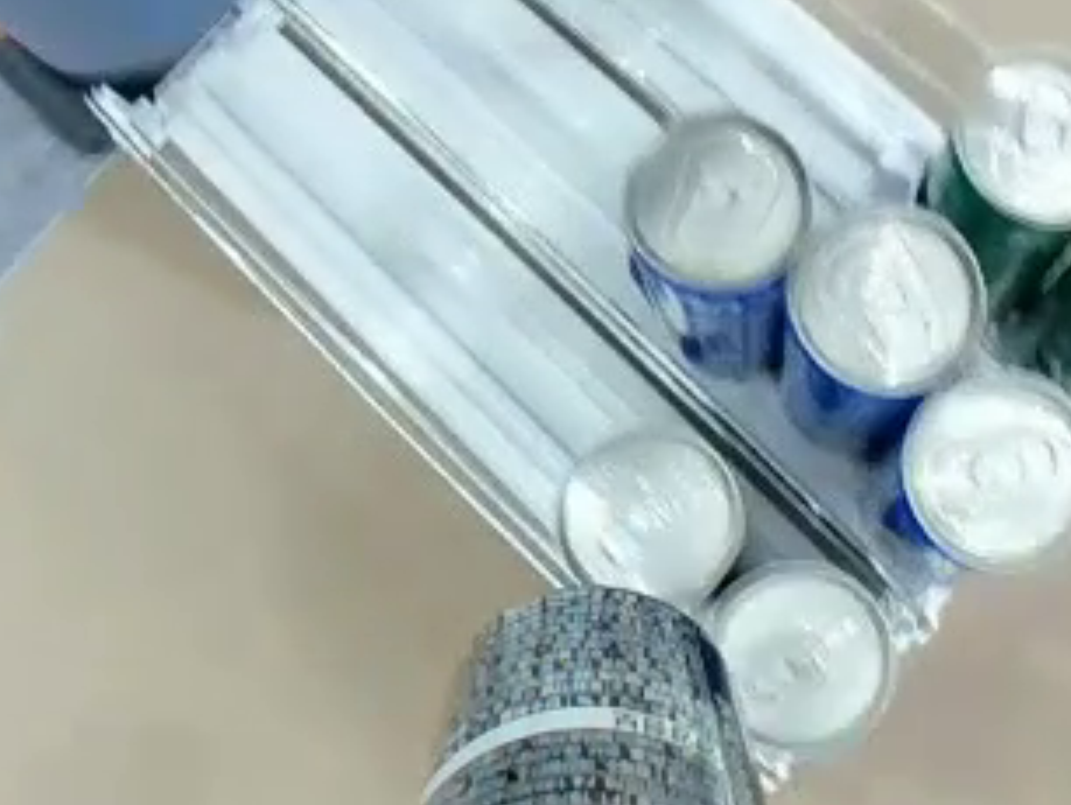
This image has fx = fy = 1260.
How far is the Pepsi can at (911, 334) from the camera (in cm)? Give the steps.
True size ≈ 5.0 cm
Opposite edges: (789, 324), (978, 340)
Apparent size = √((978 − 789)² + (340 − 324)²) = 190 px
Depth = focal length × true size / apparent size = 1260 × 5.0 / 190 = 33.2 cm
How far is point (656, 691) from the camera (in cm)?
15.9
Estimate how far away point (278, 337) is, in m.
0.49
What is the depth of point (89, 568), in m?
0.50
